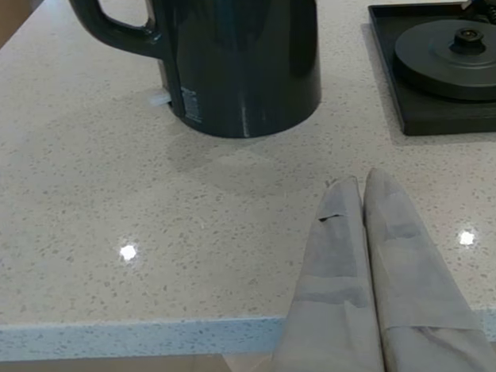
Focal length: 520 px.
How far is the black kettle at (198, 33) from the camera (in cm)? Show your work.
True size ≈ 17.7 cm
Edge pixels: (90, 33), (317, 33)
Size in the image = 317 - 90 = 227 px
Distance from the camera = focal length · true size / size in the image = 520 · 17.7 / 227 = 40.5 cm
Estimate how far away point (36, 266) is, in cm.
35.4
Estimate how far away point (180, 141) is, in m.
0.451
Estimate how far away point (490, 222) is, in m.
0.370
